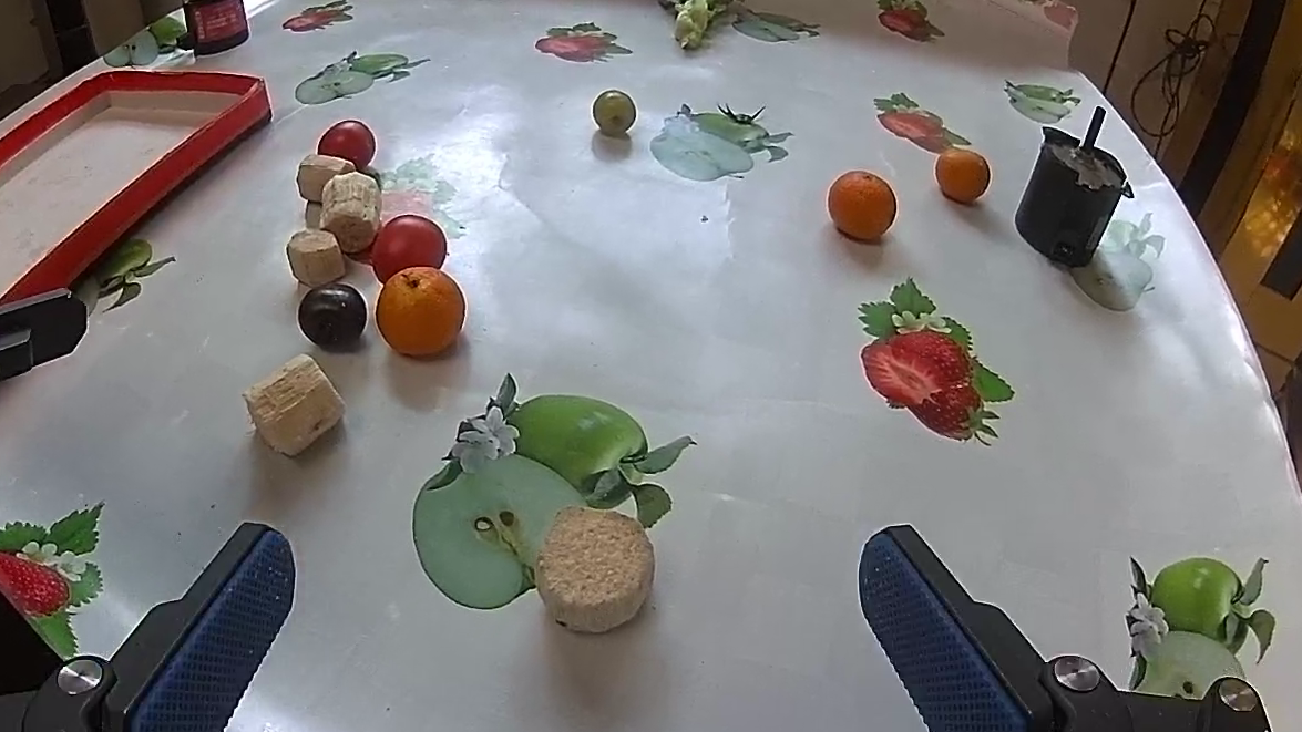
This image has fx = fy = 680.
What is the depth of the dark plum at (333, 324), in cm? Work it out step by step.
True size ~ 2.6 cm
Edge pixels: (329, 286), (337, 352)
Size in pixels = sqrt((337 - 329)**2 + (352 - 286)**2) = 66 px
Depth = focal length * true size / size in pixels = 680 * 2.6 / 66 = 26.8 cm
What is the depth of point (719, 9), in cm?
54.6
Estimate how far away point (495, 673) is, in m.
0.179
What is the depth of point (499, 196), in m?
0.347
